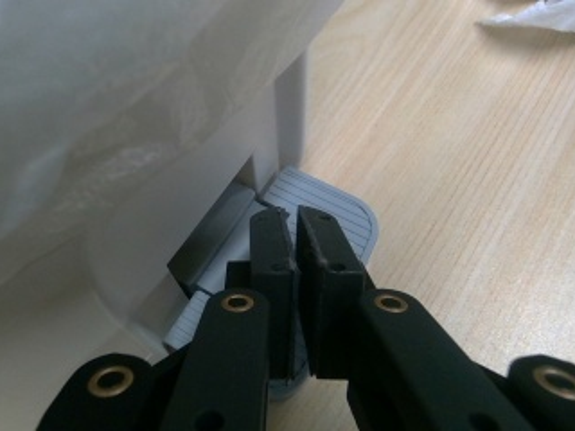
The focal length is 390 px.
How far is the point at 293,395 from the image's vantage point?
4.00 inches

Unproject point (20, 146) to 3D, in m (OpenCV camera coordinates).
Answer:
(-0.020, -0.005, 0.028)

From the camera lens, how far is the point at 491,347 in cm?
11.1

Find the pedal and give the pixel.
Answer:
(342, 211)

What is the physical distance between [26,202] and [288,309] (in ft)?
0.18

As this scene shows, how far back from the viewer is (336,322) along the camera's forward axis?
0.07 m

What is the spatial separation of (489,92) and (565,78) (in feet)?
0.10

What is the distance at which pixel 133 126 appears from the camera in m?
0.04

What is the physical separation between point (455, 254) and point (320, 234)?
0.06 metres

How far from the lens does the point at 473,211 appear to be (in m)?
0.14

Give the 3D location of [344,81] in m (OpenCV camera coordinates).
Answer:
(0.025, -0.061, 0.180)

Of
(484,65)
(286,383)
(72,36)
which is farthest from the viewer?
(484,65)

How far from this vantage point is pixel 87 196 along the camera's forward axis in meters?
0.04

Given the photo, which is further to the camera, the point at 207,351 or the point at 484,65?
the point at 484,65

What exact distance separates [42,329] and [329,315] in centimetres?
4.8

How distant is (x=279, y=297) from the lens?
0.07 m

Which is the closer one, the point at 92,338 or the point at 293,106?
the point at 92,338

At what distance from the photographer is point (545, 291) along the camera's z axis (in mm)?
119
